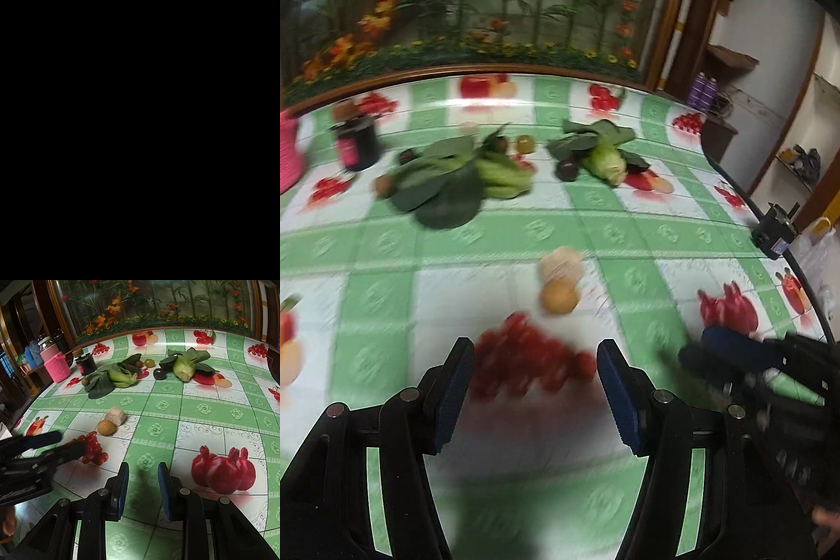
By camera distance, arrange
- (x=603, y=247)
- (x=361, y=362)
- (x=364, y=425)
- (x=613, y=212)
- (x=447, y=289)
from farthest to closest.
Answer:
1. (x=613, y=212)
2. (x=603, y=247)
3. (x=447, y=289)
4. (x=361, y=362)
5. (x=364, y=425)

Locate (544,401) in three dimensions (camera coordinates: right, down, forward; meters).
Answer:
(-0.008, 0.069, 0.139)

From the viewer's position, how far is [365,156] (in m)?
0.223

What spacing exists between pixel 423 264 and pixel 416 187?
0.077 meters

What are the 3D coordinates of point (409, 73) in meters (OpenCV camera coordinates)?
(-0.535, -0.780, 0.643)

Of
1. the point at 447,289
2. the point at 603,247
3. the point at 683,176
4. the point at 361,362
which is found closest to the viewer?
the point at 361,362

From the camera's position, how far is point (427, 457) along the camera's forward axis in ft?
0.342

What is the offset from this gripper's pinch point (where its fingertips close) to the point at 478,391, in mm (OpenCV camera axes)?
(-32, 27, 4)

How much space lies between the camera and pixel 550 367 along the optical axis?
0.152 m

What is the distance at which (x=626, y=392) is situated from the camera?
8.3 centimetres

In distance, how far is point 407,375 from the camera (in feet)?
0.420

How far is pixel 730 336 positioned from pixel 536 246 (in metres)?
0.156

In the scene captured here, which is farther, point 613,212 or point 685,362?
point 613,212

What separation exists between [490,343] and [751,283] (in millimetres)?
281

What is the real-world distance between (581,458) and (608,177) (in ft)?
0.864

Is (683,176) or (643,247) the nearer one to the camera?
(643,247)

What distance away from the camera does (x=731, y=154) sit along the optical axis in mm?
1273

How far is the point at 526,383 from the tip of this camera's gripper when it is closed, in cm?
2.8

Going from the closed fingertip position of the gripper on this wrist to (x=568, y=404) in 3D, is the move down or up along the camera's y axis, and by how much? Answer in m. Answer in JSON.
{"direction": "down", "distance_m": 0.035}

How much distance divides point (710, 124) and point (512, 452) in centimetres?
158.7

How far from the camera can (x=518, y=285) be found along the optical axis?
0.182m

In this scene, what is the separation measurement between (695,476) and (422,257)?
248mm

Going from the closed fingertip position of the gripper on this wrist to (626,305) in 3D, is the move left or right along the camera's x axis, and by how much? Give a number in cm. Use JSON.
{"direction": "right", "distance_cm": 6.1}

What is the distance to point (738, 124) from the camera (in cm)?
113.3

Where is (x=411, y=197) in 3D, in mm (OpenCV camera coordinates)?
(-126, -72, 196)

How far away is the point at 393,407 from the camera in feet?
0.201

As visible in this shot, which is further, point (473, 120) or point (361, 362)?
point (473, 120)
